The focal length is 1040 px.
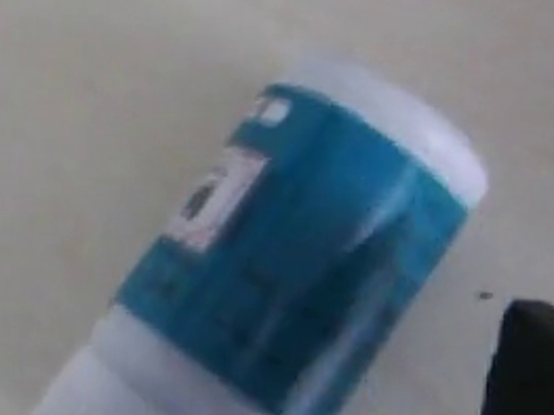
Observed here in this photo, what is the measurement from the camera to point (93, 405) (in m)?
0.139

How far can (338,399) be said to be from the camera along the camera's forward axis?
143 mm

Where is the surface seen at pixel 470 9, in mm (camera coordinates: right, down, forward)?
(34, -35, 183)

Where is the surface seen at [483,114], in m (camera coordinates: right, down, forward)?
(0.034, -0.016, 0.175)

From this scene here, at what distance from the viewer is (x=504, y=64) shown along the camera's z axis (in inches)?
6.98

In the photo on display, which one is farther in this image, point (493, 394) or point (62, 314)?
point (62, 314)

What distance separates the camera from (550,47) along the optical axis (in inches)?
6.94

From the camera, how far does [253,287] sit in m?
0.136

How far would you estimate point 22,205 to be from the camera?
19.4cm

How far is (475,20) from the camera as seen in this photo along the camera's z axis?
18.2 centimetres

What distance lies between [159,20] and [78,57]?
18 mm

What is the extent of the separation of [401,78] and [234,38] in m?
0.033

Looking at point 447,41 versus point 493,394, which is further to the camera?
point 447,41

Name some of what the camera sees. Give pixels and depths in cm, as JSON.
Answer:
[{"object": "bottle", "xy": [260, 317], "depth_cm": 13.6}]

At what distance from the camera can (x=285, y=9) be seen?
19.3cm

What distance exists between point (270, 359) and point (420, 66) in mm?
69

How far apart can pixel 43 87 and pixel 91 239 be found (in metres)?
0.035
